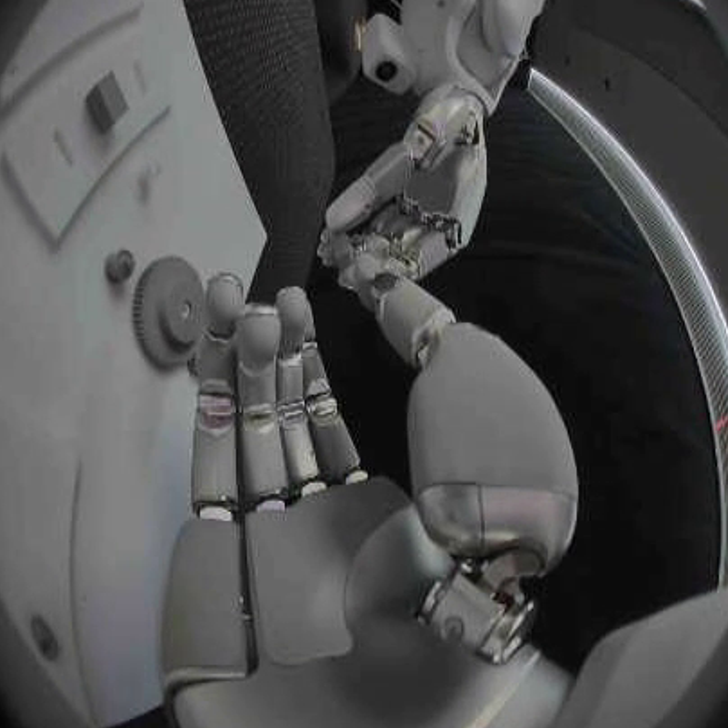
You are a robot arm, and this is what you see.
* **pixel of the gear:** (166, 307)
* **depth of the surface at (202, 218):** 6.3 inches
